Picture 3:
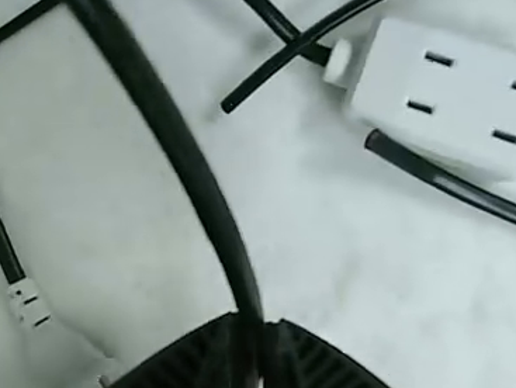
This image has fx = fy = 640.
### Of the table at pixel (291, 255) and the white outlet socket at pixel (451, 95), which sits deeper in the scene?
The table

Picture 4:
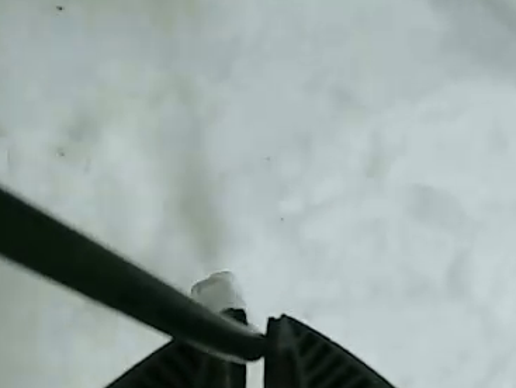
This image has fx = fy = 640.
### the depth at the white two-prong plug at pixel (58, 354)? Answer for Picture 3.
0.185 m

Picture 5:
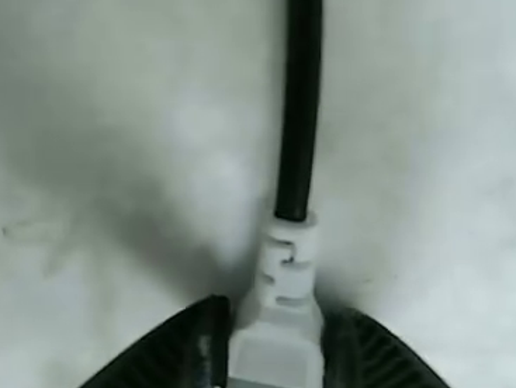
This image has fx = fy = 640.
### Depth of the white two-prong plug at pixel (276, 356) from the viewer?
0.123 m

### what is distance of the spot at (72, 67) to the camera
0.107 m

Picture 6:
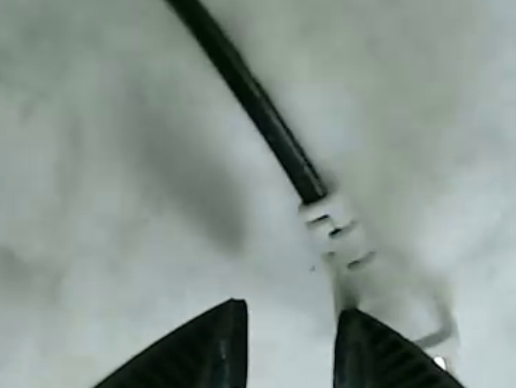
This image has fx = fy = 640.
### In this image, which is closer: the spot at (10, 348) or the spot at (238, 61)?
The spot at (238, 61)

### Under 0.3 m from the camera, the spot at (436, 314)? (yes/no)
Yes

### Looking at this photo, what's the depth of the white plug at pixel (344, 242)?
0.129 m

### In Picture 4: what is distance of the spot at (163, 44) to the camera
0.190 m

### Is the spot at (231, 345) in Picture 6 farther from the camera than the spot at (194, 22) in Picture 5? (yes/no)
Yes

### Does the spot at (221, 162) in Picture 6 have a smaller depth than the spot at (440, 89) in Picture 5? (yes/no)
No

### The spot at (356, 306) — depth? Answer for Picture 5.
0.128 m

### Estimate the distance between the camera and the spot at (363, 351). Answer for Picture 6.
0.113 m

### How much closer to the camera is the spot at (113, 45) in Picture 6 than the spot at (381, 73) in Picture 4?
0.075 m

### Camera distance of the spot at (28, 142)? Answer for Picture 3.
0.195 m

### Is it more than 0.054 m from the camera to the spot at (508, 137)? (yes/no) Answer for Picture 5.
Yes

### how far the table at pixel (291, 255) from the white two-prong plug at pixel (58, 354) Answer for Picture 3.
0.074 m

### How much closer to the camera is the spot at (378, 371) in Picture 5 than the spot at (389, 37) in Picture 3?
0.054 m

